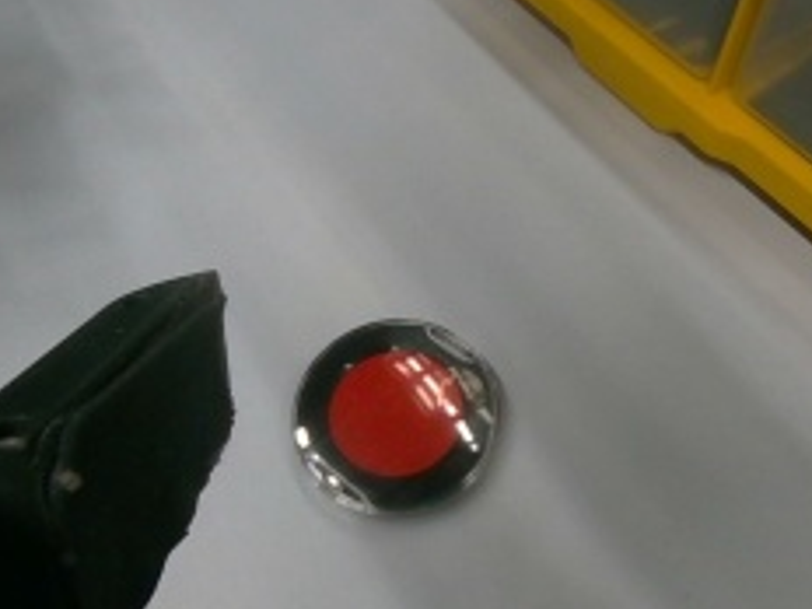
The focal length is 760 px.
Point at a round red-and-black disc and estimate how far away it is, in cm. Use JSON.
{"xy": [400, 390], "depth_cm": 23.1}
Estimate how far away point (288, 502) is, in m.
0.220
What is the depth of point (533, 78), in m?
0.317
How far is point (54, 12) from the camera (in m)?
0.338
